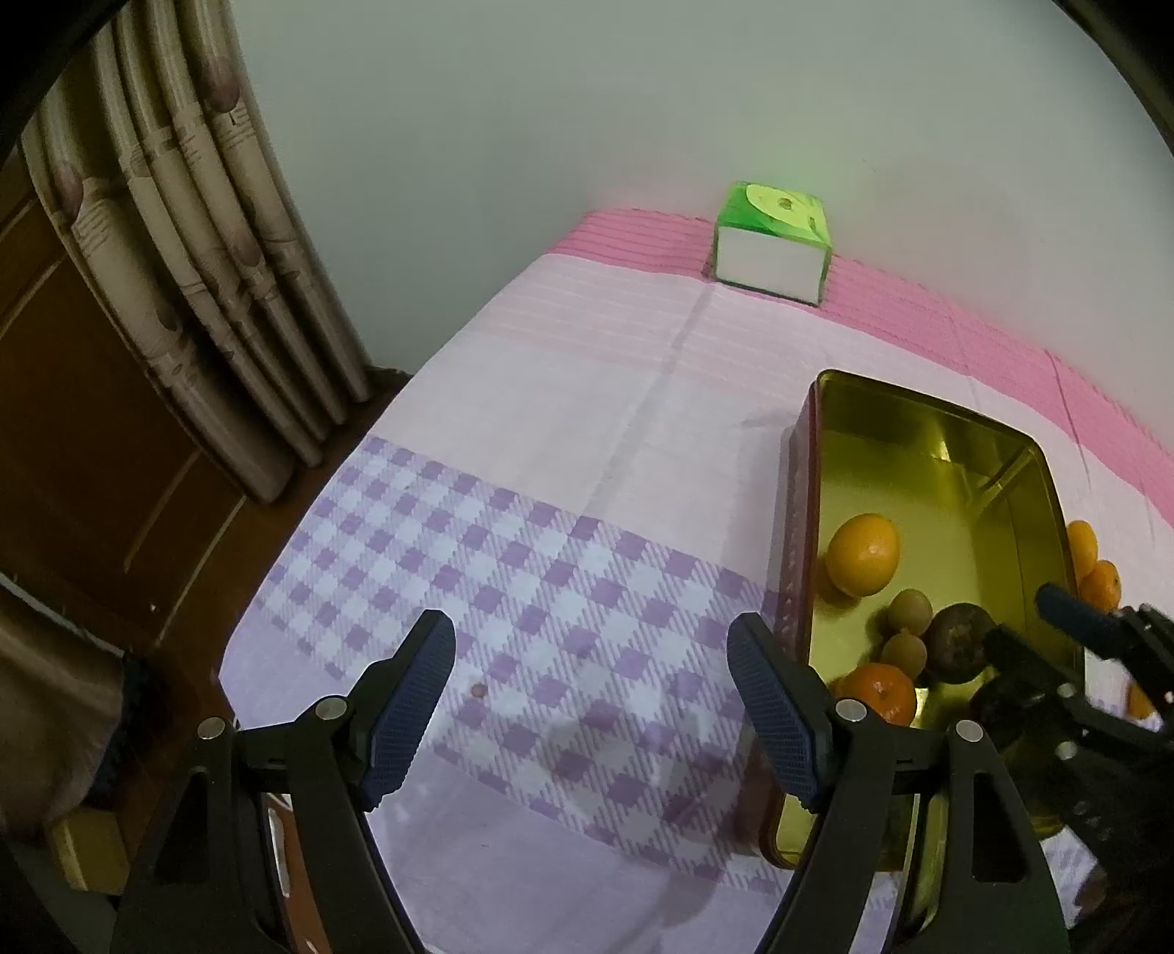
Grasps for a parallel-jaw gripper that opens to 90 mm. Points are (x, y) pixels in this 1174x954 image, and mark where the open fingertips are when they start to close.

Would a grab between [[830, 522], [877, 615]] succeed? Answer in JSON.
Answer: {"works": true}

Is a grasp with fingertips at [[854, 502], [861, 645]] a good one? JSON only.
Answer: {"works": true}

